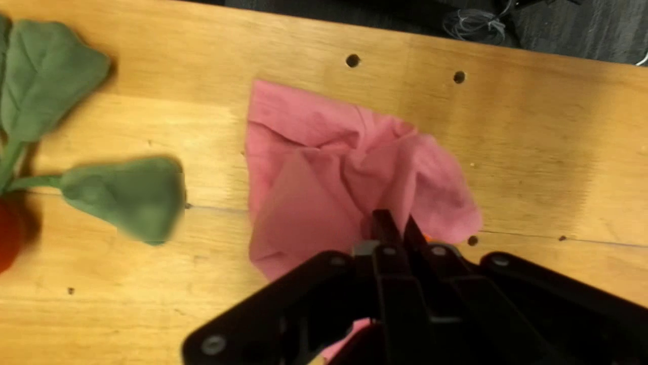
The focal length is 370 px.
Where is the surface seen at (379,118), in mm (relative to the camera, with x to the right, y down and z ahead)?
(37, -45, 255)

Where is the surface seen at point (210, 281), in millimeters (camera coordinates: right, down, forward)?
(-92, 78, 296)

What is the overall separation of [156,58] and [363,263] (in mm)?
216

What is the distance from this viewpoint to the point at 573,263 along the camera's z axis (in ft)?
1.05

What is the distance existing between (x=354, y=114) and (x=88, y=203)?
192 millimetres

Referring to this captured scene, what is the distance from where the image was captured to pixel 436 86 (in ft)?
0.91

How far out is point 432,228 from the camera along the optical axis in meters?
0.18

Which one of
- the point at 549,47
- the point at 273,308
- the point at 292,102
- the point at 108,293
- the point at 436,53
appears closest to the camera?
the point at 273,308

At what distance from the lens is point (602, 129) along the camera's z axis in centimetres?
29.3

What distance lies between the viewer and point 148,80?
259 mm

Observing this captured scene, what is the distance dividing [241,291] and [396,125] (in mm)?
179

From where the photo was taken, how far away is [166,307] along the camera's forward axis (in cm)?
29.8

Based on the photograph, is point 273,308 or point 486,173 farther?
point 486,173

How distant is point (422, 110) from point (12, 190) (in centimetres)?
30.5

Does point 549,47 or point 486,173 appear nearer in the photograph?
point 486,173

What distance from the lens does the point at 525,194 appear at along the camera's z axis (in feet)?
0.99

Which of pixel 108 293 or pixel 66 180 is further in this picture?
pixel 108 293

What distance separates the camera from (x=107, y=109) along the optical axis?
0.856ft

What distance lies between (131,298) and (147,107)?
0.494ft

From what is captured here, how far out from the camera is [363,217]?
183 millimetres

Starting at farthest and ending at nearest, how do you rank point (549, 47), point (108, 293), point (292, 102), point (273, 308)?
point (549, 47) → point (108, 293) → point (292, 102) → point (273, 308)

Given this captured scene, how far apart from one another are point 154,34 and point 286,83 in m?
0.09

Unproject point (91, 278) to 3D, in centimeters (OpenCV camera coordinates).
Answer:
(-18.1, 7.2, 28.7)
